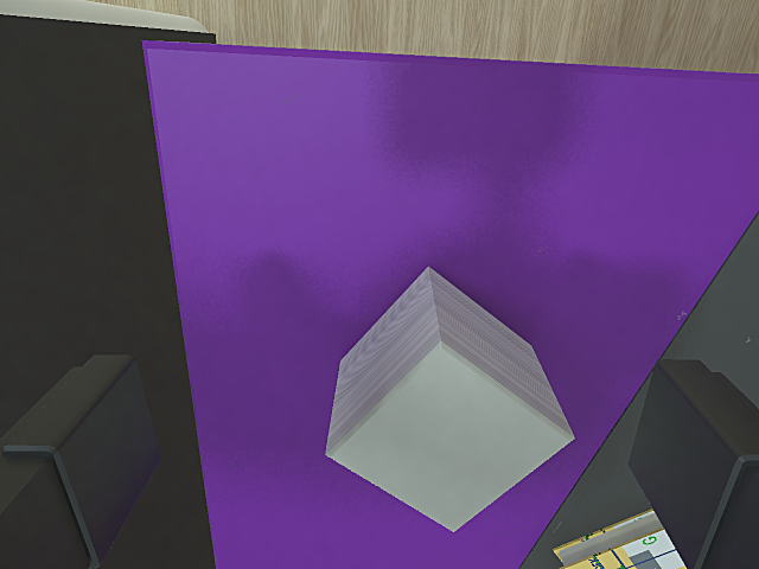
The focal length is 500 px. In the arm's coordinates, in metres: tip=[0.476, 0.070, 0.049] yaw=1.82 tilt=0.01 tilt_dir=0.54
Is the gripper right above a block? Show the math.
Block: at (444, 404)
Spot straight below the gripper: (391, 250)
Offset right in the image ≈ 0.014 m
Offset up in the image ≈ -0.023 m
Image right, in the arm's axes = (cos(yaw), sin(yaw)) = (cos(1.82), sin(1.82)) = (-0.247, 0.969)
Image up, in the arm's axes = (-sin(yaw), cos(yaw)) = (-0.969, -0.247)
Move = offset right × image right + offset up × image up = 0.014 × (-0.247, 0.969) + (-0.023) × (-0.969, -0.247) = (0.019, 0.019) m
Goal = tip + move = (0.476, 0.070) + (0.019, 0.019) = (0.495, 0.089) m
Distance to move = √(0.019² + 0.019²) = 0.027 m
Lined up (within 0.02 m)? 0.027 ≥ 0.02, so no
